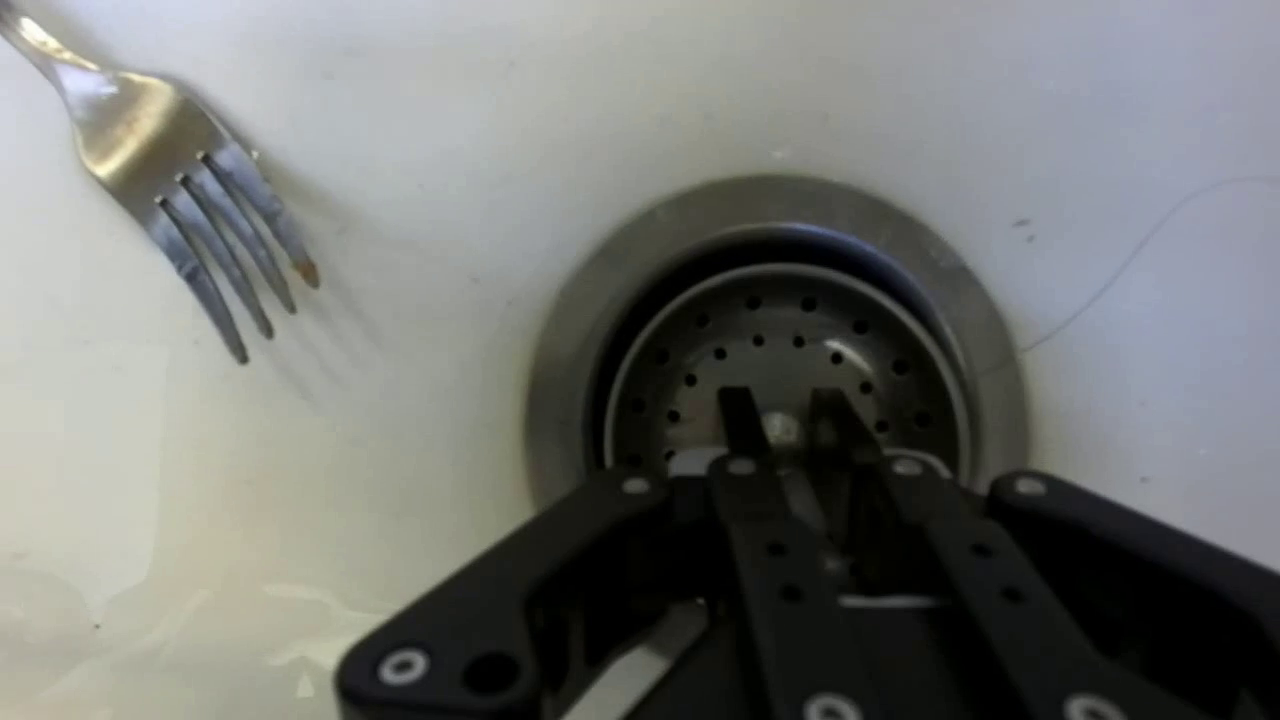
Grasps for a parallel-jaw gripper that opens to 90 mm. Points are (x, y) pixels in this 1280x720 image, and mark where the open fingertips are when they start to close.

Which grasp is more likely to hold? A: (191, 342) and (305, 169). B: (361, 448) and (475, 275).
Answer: A

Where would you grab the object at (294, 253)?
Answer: [[180, 351], [342, 178]]

